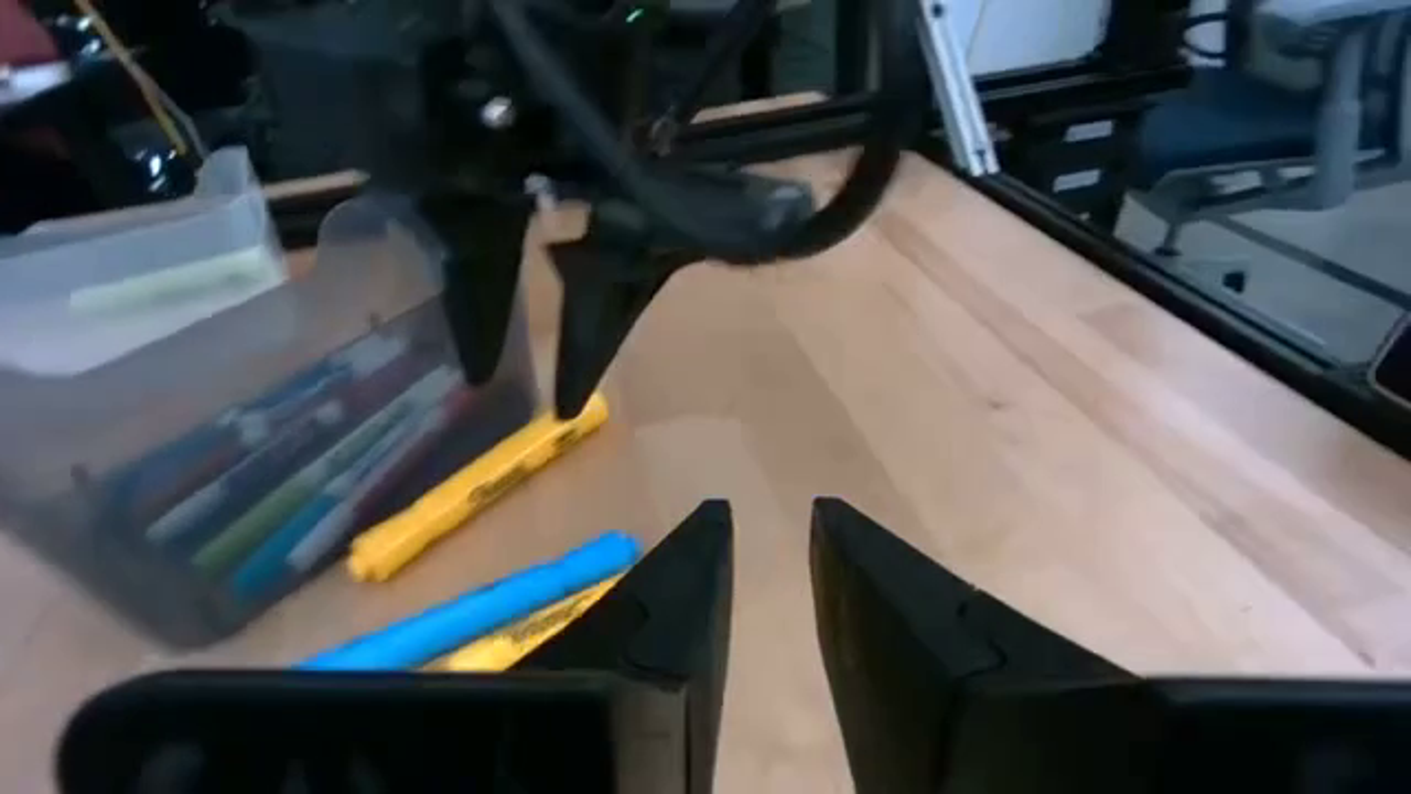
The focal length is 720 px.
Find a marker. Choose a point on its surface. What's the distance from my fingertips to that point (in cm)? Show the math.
Where the fingertips would meet: pixel (778, 529), depth ≈ 11.0 cm
Marker: pixel (400, 539), depth ≈ 26.4 cm
Forward = object depth − fingertip depth = 26.4 − 11.0 = 15.4 cm
Right of the fingertips ≈ -12.6 cm
Down from the fingertips ≈ 3.1 cm
Total distance = √(forward² + right² + down²) = √(15.4² + (-12.6)² + 3.1²) = 20.1 cm
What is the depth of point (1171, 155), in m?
1.326
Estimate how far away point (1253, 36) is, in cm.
141.8
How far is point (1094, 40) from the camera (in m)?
0.684
